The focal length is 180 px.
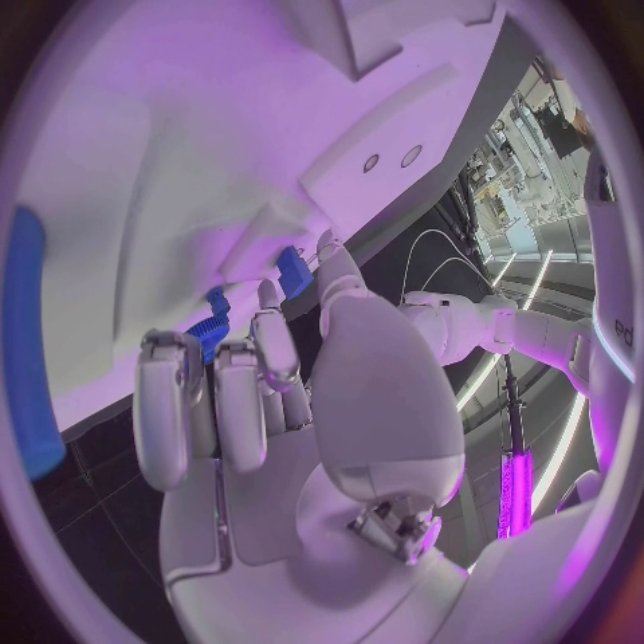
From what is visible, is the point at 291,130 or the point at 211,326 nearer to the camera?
the point at 291,130

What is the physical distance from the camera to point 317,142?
7.1 cm

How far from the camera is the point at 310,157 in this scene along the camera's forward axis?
0.078m

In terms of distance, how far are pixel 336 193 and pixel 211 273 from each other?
9.1 cm

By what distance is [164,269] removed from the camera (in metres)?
0.068

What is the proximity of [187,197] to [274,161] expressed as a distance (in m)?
0.039

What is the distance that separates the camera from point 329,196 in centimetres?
10.5

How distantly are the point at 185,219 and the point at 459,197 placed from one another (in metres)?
0.808

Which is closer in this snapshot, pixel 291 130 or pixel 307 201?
pixel 291 130

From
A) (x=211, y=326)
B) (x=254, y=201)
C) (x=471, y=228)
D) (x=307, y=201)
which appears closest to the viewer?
(x=254, y=201)

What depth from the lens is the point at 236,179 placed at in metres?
0.062

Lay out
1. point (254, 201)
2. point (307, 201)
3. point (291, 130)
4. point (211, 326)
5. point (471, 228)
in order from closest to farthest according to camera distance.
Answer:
point (291, 130), point (254, 201), point (307, 201), point (211, 326), point (471, 228)

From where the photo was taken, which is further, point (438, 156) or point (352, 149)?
point (438, 156)

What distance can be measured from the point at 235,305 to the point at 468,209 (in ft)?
2.462

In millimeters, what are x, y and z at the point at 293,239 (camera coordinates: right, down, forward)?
(-17, -48, 126)

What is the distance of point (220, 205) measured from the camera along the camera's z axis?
6.8 centimetres

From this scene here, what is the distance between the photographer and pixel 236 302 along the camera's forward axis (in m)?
0.170

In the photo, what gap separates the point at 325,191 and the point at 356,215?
81 mm

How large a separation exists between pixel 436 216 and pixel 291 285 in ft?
2.508

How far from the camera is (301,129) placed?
60 millimetres

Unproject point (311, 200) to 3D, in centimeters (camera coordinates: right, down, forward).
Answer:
(-0.3, -6.4, 11.0)

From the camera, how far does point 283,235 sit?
0.114 metres

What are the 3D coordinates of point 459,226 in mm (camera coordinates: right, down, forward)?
(546, -291, 526)
